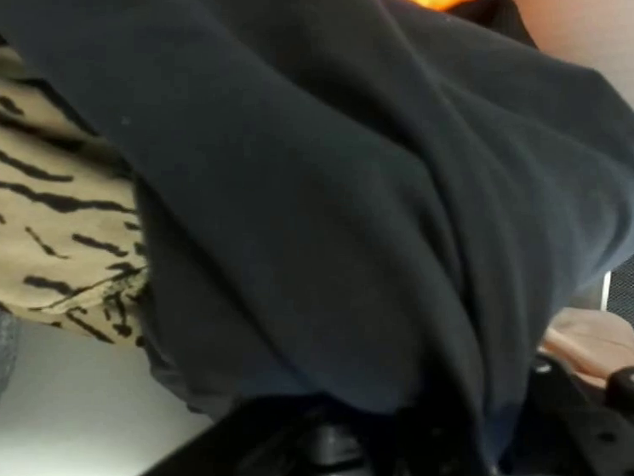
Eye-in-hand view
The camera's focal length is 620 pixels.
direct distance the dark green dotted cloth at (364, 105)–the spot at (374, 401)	not in frame
the spot at (552, 220) compared to the spot at (465, 447), nearer	the spot at (465, 447)
the black garment at (324, 182) distance from lens	10.2cm
range the spot at (109, 50) to the spot at (513, 163)	7.6cm
